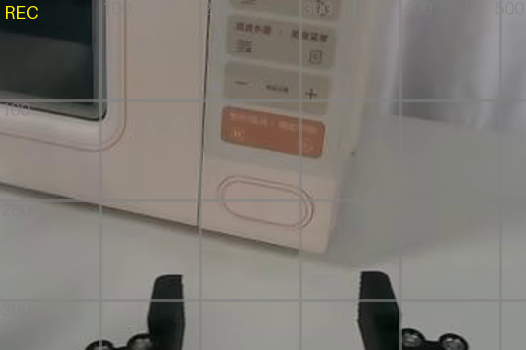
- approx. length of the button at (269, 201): 0.059 meters
